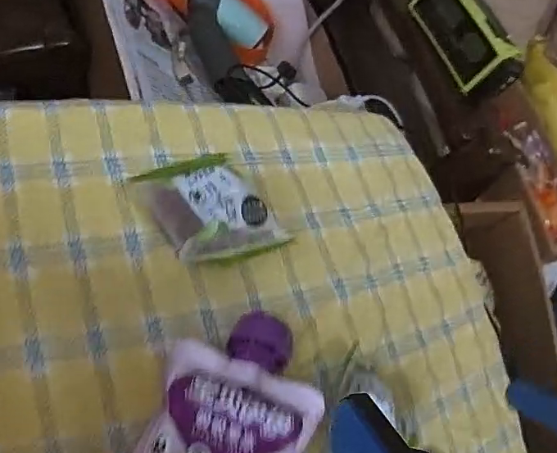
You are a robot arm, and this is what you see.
If you stretched a string from pixel 344,452 straight to pixel 329,332, how long would it be in inches? Roughly is fine. Number only. 7
Can you tell how far pixel 236,344 is from the camera in inches? Roughly is fine. Number only. 9
Would you say pixel 344,452 or pixel 329,332 is farther from the camera? pixel 329,332
How far does pixel 423,153 lie from the point of view of this shot in inches? Roughly is fine. Number only. 23
Which of pixel 174,447 and pixel 5,171 is at the greater distance from the camera? pixel 5,171
Camera distance of pixel 278,369 in inches? Roughly is fine. Number only. 9
